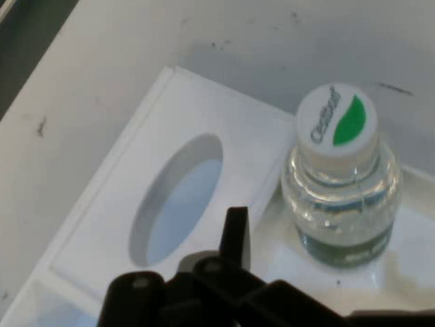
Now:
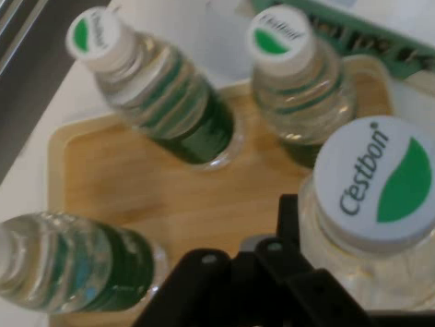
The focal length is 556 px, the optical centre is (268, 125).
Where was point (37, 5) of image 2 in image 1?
out of view
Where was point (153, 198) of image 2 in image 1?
out of view
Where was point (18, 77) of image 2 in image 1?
out of view
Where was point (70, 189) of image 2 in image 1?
out of view
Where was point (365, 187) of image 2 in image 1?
moved
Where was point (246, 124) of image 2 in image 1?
out of view
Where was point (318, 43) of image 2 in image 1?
out of view
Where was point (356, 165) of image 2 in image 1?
moved
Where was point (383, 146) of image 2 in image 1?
moved
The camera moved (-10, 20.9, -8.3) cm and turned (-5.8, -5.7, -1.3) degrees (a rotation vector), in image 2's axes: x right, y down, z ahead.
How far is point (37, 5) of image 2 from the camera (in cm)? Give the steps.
Match in image 1: out of view, so can't triangulate
Estimated depth ≈ 62.9 cm
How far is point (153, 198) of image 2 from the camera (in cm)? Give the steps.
Match in image 1: out of view, so can't triangulate
Estimated depth ≈ 47.1 cm
